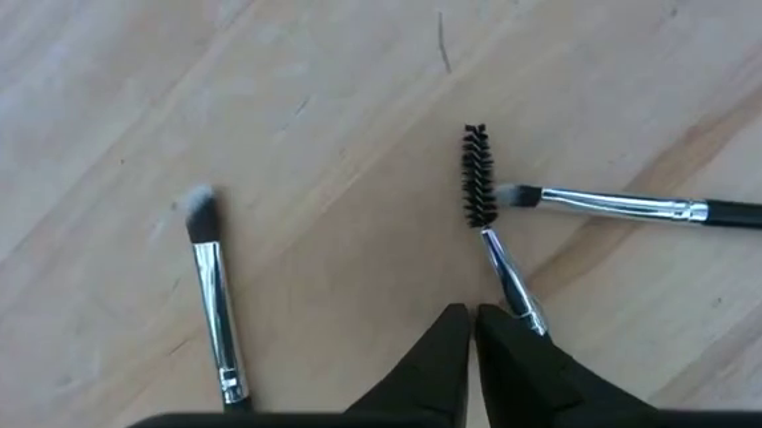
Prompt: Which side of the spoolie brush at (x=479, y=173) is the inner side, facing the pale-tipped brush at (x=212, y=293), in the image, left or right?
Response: left

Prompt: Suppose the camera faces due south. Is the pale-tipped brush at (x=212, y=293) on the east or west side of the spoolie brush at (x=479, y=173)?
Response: east

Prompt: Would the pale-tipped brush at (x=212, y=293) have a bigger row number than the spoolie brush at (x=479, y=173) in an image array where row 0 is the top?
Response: yes

